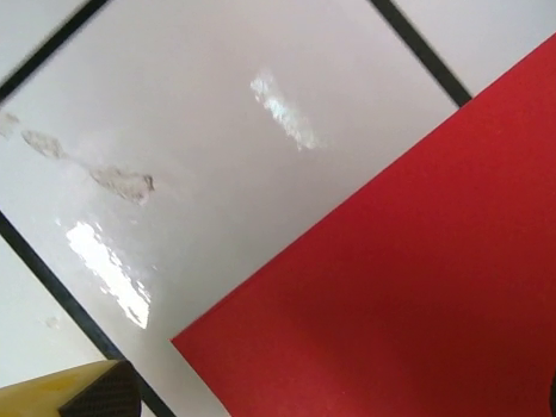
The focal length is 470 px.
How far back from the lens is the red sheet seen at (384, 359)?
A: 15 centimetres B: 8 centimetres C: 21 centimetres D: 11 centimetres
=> D
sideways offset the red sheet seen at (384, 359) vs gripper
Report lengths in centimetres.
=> 1 centimetre right
